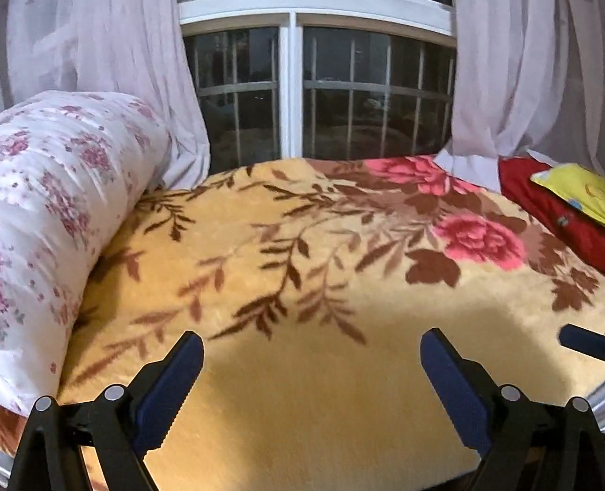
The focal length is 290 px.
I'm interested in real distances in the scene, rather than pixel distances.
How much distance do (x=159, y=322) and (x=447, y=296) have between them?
14.59 inches

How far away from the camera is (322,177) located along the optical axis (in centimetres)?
66.9

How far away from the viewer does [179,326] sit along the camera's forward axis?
30.0 cm

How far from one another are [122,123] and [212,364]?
454 millimetres

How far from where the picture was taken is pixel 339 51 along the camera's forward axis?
0.671 metres

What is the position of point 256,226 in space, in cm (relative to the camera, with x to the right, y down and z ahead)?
(-8.0, -3.3, 49.7)

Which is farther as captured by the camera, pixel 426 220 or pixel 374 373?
pixel 426 220

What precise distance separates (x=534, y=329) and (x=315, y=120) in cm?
74.8

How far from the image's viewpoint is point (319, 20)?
0.516m

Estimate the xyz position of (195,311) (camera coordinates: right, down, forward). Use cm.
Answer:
(-13.1, 7.9, 32.7)

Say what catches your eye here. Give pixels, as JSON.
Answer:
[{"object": "red pillow", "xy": [593, 234]}]

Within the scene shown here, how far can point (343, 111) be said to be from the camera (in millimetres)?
775

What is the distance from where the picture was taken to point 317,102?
2.477ft

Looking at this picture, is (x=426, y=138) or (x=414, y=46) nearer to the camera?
(x=414, y=46)

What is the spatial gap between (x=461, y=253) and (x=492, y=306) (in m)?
0.130

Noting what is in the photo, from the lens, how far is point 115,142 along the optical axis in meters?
0.380

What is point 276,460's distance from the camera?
0.173 metres

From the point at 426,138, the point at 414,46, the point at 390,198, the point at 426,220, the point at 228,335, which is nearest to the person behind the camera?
the point at 228,335
